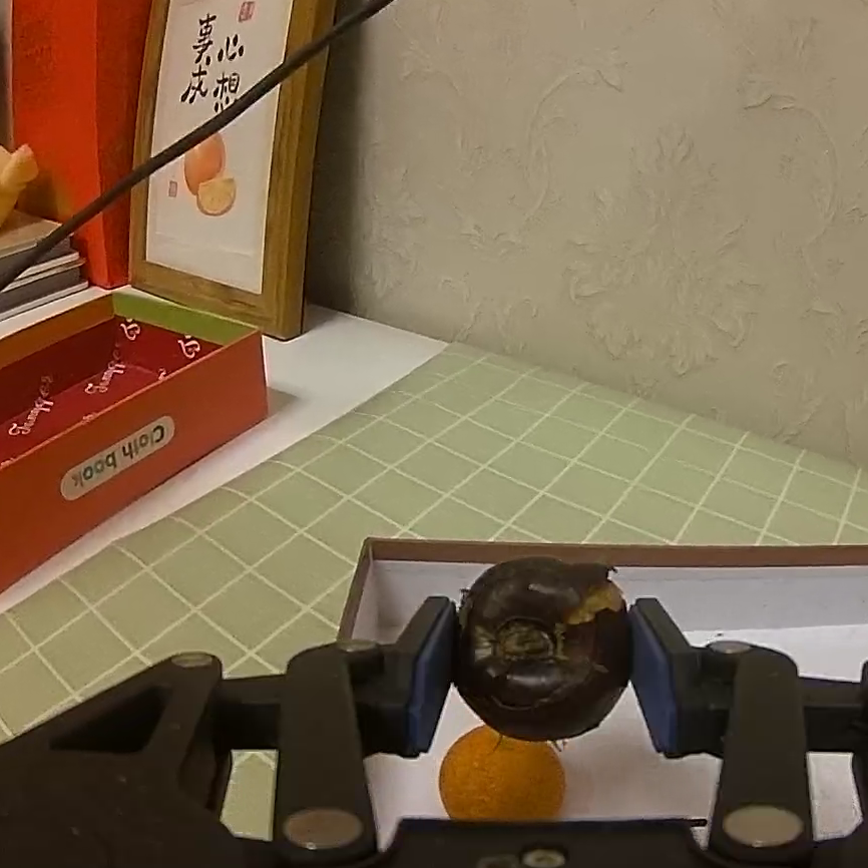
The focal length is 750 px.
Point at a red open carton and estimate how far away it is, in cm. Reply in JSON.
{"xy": [63, 450], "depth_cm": 30.5}
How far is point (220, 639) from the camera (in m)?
0.28
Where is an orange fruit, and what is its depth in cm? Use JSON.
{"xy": [501, 781], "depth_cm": 20.4}
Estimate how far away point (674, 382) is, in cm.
50.7
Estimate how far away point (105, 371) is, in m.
0.48
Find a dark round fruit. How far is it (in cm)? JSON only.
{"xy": [541, 661], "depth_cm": 13.0}
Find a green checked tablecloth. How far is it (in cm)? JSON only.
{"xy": [564, 460], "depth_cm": 41.9}
